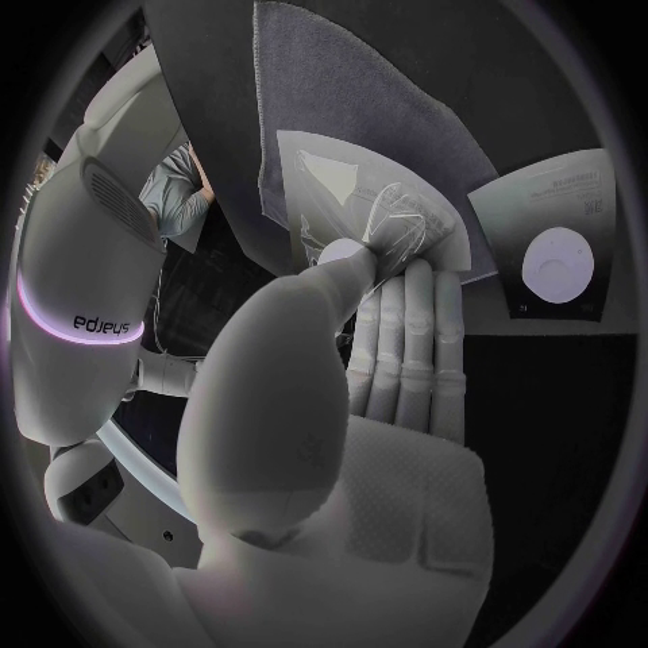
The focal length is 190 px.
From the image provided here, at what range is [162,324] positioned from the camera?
1.163 meters

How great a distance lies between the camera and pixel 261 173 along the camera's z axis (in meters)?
0.210

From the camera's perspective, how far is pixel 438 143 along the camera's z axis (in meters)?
0.095

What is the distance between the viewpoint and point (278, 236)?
416mm

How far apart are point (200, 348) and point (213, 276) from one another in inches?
19.77

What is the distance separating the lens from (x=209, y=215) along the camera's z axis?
1263 millimetres

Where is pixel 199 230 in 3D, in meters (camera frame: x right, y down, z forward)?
(-0.932, -0.558, 1.081)

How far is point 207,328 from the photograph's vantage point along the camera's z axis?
4.367 ft

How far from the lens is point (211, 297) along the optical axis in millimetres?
1327

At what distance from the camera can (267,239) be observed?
1.523 ft

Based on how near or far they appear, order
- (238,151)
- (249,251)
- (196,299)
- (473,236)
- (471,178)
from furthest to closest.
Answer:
(196,299) > (249,251) > (238,151) > (473,236) > (471,178)

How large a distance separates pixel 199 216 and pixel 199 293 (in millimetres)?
584

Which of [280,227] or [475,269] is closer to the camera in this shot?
[475,269]

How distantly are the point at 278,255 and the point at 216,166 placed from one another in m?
0.289

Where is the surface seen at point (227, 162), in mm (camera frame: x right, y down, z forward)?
(-172, -226, 242)

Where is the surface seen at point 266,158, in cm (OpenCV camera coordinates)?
(-7.9, -17.8, 19.8)

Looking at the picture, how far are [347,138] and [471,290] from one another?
215 millimetres

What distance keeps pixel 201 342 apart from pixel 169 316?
341 mm

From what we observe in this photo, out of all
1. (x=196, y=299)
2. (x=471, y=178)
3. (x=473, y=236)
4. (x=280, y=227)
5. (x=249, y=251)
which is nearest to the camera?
(x=471, y=178)

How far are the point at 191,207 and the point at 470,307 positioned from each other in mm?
1267

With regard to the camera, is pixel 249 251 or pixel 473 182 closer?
pixel 473 182

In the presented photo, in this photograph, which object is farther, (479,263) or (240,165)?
(240,165)

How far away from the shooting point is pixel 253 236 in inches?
19.92
